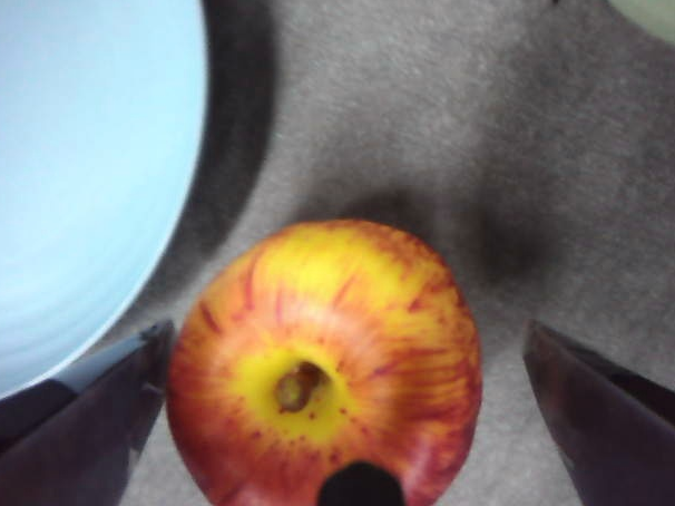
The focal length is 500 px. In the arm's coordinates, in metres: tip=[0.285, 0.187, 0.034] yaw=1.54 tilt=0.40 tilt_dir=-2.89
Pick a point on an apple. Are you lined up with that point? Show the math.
Apple: at (328, 361)
Spot straight below the gripper: (352, 333)
Offset right in the picture: about -0.001 m
Offset up in the picture: about 0.001 m
Picture right, in the arm's axes = (cos(yaw), sin(yaw)) = (cos(1.54), sin(1.54)) = (0.031, 1.000)
Picture up, in the arm's axes = (-sin(yaw), cos(yaw)) = (-1.000, 0.031)
Move = offset right * picture right + offset up * picture up = -0.001 * (0.031, 1.000) + 0.001 * (-1.000, 0.031) = (-0.001, -0.001) m
New position = tip + move = (0.285, 0.187) + (-0.001, -0.001) = (0.284, 0.186) m
Length of the move = sqrt((-0.001)^2 + (-0.001)^2) = 0.001 m
Lined up (within 0.02 m)? 0.001 < 0.02, so yes
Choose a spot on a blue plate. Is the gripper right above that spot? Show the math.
Blue plate: at (77, 161)
Spot straight below the gripper: (352, 333)
Offset right in the picture: about -0.095 m
Offset up in the picture: about 0.050 m
Picture right, in the arm's axes = (cos(yaw), sin(yaw)) = (cos(1.54), sin(1.54)) = (0.031, 1.000)
Picture up, in the arm's axes = (-sin(yaw), cos(yaw)) = (-1.000, 0.031)
Move = offset right * picture right + offset up * picture up = -0.095 * (0.031, 1.000) + 0.050 * (-1.000, 0.031) = (-0.053, -0.093) m
New position = tip + move = (0.285, 0.187) + (-0.053, -0.093) = (0.232, 0.094) m
Length of the move = sqrt((-0.053)^2 + (-0.093)^2) = 0.107 m
Lined up (within 0.02 m)? 0.107 >= 0.02, so no
